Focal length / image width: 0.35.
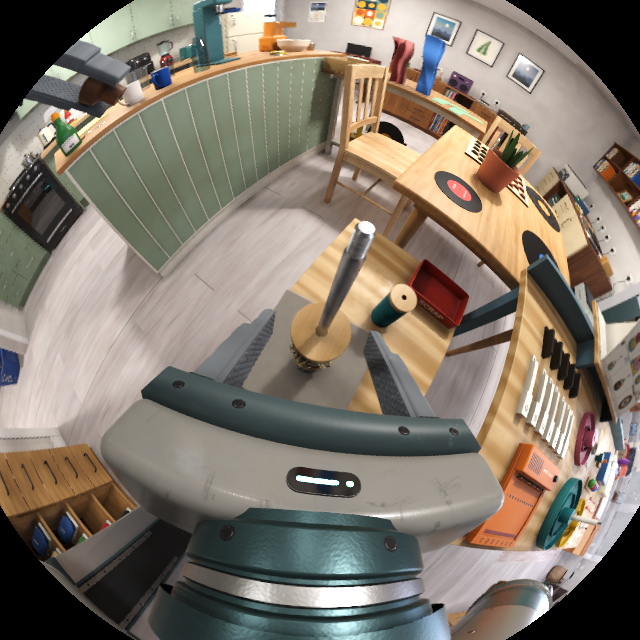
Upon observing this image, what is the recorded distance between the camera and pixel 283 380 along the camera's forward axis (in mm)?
456

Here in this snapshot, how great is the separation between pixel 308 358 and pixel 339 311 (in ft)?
0.186

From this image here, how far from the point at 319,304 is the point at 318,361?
2.24 inches

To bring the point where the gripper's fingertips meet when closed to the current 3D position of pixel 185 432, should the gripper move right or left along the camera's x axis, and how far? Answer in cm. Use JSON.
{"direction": "left", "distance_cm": 3.8}

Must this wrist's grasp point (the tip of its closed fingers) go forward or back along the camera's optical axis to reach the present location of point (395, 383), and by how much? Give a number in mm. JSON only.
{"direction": "back", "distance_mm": 85}

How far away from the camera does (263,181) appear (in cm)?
129.5

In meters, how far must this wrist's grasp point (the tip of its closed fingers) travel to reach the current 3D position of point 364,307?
0.367

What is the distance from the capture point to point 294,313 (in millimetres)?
501

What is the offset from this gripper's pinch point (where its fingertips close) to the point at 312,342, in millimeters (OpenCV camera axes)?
(-8, 10, 4)

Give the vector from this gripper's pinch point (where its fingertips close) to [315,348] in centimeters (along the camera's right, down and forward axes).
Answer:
(-0.5, 1.6, 0.3)

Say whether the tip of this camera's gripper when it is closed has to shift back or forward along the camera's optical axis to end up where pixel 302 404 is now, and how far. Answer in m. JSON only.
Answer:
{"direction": "back", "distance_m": 0.133}

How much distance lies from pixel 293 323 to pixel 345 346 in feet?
0.181

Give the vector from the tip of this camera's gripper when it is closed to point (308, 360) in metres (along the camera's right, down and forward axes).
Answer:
(-0.013, 0.031, 0.023)

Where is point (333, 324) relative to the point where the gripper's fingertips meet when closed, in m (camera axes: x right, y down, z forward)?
(0.013, -0.007, 0.011)

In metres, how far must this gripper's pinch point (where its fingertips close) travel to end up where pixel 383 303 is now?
0.295

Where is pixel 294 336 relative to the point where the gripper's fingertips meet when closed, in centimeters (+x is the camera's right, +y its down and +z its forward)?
(-2.5, 0.5, 0.4)

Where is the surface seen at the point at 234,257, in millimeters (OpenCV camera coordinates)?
(-484, -354, 1165)

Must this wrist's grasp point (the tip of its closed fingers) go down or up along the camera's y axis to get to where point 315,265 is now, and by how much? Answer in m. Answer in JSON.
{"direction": "up", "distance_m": 0.155}

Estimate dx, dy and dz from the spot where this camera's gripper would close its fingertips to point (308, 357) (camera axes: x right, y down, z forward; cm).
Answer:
(-1.2, 2.4, 0.0)

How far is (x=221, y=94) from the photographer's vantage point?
0.538 metres
